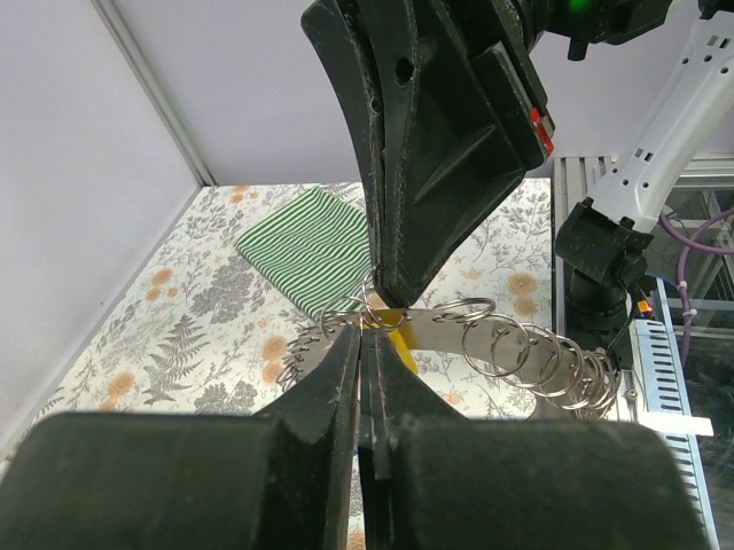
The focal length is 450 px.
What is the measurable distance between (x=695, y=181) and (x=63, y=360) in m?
1.039

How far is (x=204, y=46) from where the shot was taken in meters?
0.777

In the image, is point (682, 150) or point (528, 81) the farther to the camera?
point (682, 150)

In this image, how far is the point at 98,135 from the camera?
759 millimetres

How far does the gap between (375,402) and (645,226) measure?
461 mm

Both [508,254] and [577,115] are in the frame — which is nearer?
[508,254]

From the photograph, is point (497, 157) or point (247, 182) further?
point (247, 182)

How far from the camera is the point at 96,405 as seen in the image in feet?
2.083

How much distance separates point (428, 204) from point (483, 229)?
1.854 ft

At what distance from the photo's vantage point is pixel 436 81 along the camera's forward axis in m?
0.168

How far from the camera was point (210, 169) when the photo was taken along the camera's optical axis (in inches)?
39.24

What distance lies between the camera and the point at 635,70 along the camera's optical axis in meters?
0.648

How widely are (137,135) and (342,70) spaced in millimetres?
813

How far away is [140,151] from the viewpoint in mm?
845

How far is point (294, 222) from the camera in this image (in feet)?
2.613

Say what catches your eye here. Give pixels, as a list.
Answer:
- grey keyring [435,330]

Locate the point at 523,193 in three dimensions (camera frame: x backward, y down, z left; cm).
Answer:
(-73.8, -14.6, -25.5)

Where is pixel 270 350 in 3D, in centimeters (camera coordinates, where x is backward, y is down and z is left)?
(-63.3, 9.8, 14.1)
